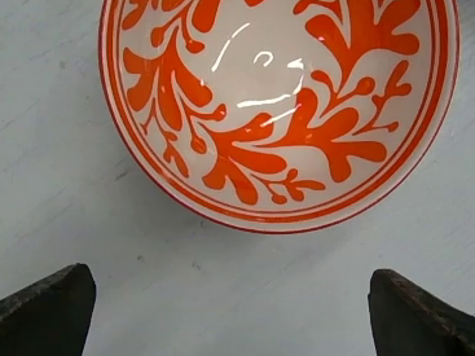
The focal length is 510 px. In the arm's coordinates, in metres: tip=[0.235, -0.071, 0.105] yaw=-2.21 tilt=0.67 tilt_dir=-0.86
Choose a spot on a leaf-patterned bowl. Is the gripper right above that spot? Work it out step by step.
Leaf-patterned bowl: at (277, 53)
Spot straight below the gripper: (203, 213)
Gap right in the image ≈ 0.030 m
Gap up in the image ≈ 0.071 m
Image right, in the arm's axes = (cos(yaw), sin(yaw)) = (cos(-2.21), sin(-2.21)) = (-0.597, -0.803)
Image up, in the arm's axes = (-sin(yaw), cos(yaw)) = (0.803, -0.597)
Move = gap right × image right + gap up × image up = 0.030 × (-0.597, -0.803) + 0.071 × (0.803, -0.597) = (0.039, -0.066) m
Goal = tip + move = (0.235, -0.071) + (0.039, -0.066) = (0.274, -0.137) m
Distance to move = √(0.039² + (-0.066)²) = 0.077 m
Lined up (within 0.02 m)? 0.077 ≥ 0.02, so no
